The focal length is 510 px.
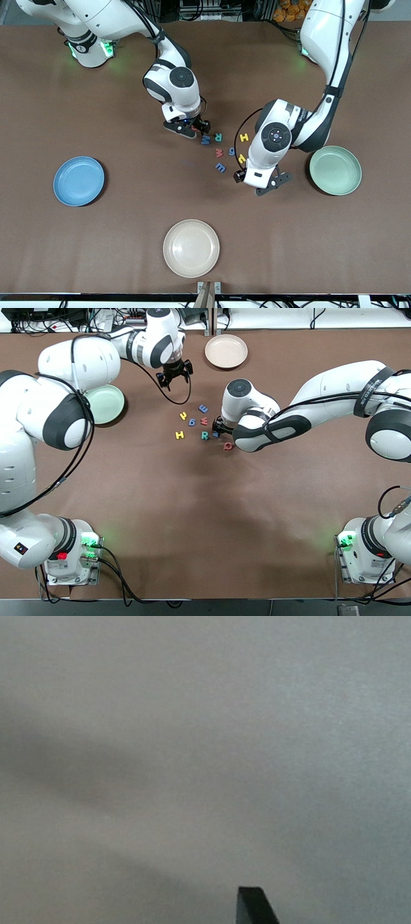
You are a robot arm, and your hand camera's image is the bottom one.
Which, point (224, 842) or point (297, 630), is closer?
point (297, 630)

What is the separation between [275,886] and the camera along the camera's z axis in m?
0.261

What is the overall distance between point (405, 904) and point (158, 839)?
129 mm

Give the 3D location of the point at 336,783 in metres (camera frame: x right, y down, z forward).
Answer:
(0.061, 0.006, 0.251)

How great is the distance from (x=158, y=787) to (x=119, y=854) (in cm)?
3.8

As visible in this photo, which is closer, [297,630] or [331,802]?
[297,630]

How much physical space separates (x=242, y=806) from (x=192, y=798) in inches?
0.95

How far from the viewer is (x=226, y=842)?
0.251m

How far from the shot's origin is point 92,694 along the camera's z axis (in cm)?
22.4

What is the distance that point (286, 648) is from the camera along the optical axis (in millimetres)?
231

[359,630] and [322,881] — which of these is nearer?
[359,630]

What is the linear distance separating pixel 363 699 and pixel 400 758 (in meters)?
0.035

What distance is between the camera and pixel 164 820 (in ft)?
0.801

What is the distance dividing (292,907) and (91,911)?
0.326 feet

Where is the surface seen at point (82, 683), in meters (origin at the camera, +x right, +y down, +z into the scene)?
(-0.055, -0.039, 0.222)

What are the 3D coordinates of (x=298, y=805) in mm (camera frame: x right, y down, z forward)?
(43, 16, 252)

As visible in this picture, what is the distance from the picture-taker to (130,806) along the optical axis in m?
0.240

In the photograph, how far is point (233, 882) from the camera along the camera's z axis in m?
0.257

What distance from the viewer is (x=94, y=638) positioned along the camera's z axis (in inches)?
8.57

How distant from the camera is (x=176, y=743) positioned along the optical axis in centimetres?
23.5

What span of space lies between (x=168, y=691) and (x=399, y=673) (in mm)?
106
